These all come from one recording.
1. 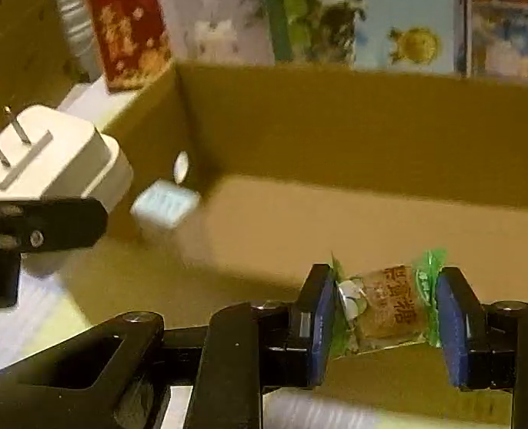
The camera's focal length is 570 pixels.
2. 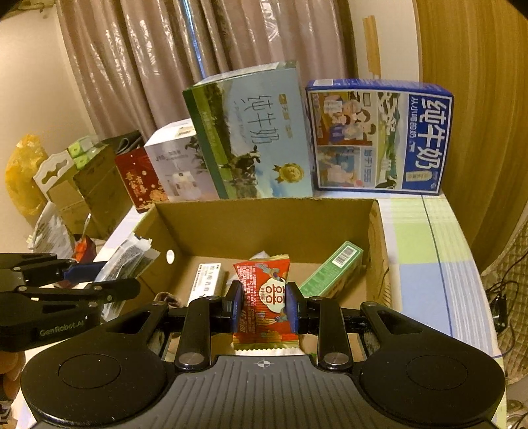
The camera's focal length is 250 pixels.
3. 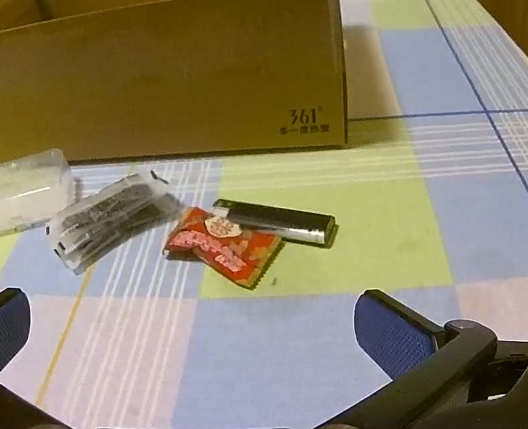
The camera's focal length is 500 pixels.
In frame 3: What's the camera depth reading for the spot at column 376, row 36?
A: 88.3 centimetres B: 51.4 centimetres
B
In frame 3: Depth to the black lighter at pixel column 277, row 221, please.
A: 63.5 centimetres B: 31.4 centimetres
B
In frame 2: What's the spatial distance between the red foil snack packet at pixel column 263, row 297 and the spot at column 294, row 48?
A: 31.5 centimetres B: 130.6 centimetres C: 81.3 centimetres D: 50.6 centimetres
B
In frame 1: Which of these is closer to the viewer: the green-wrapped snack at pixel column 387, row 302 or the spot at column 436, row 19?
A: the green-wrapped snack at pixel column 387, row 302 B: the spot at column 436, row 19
A
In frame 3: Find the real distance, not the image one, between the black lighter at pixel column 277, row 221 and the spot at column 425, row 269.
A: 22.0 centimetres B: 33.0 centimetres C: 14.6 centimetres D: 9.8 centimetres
D
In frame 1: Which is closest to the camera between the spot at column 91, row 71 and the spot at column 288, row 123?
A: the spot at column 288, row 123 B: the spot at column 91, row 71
A
